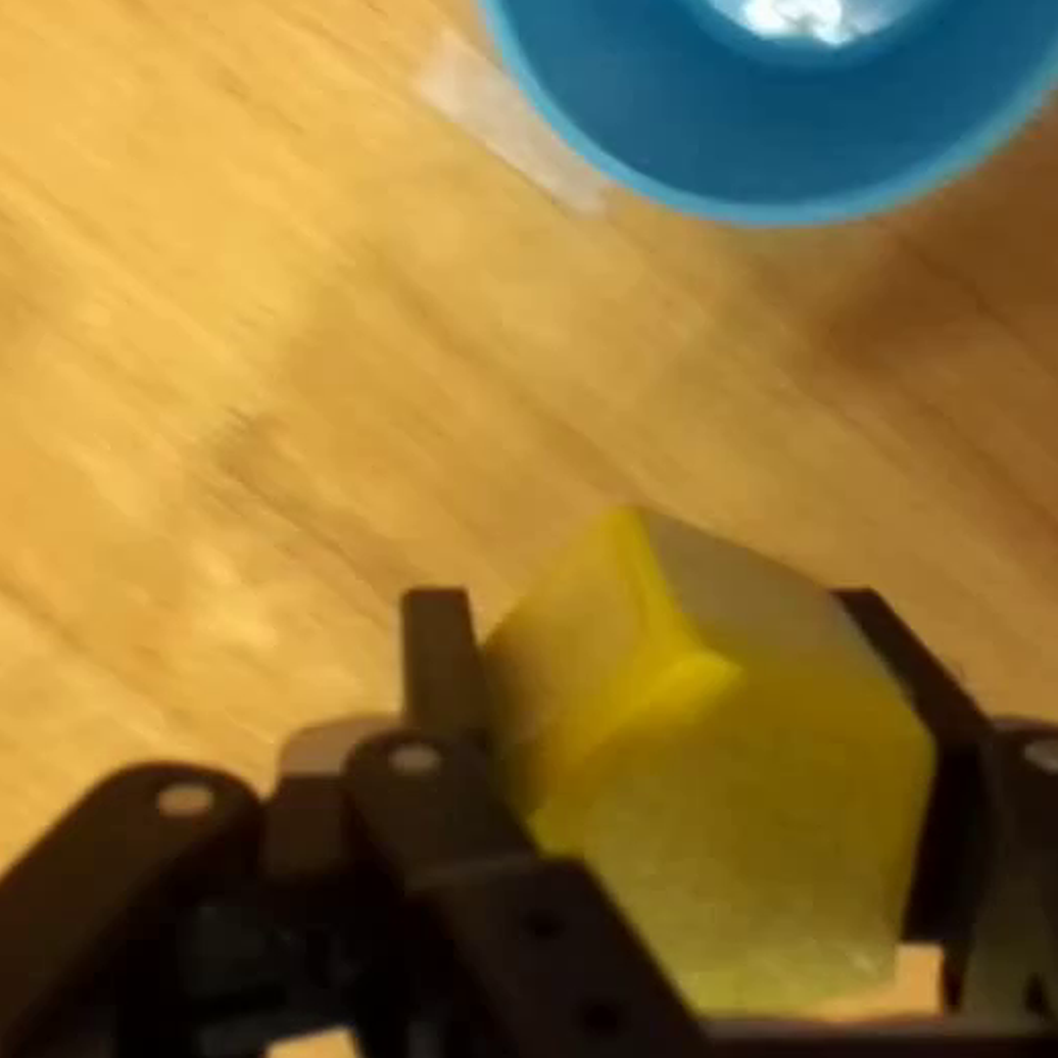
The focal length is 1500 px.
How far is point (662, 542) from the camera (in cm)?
15.4
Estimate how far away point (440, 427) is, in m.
0.320
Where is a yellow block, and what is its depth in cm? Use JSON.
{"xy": [709, 730], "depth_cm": 12.9}
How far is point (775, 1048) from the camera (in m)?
0.094
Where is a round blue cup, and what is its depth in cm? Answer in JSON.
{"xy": [791, 5], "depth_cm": 25.7}
